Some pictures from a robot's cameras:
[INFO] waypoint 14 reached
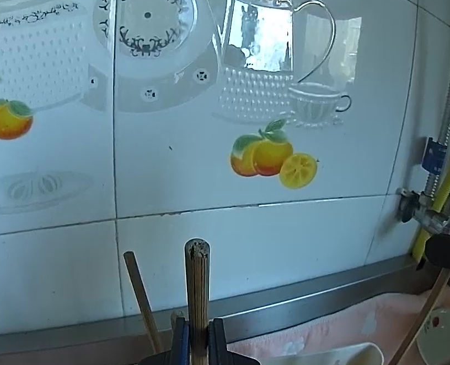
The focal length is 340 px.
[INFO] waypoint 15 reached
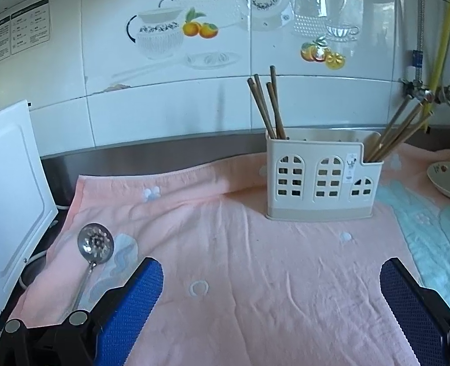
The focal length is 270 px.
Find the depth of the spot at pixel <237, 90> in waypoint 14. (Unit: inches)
10.8in

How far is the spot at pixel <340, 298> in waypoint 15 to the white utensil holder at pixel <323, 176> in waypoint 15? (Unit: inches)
7.5in

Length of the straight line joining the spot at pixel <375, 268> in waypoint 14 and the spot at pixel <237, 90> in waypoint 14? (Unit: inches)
12.9in

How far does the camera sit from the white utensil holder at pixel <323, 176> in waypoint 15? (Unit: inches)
15.7in

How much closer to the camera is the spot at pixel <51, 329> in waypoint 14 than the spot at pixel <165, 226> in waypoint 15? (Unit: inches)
6.9in

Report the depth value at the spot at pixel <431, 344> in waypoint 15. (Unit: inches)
2.1in

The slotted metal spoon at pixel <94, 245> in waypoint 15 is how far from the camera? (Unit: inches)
14.9in

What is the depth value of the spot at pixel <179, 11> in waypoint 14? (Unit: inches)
9.1in

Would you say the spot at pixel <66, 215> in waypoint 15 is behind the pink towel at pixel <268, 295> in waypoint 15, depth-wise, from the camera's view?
yep

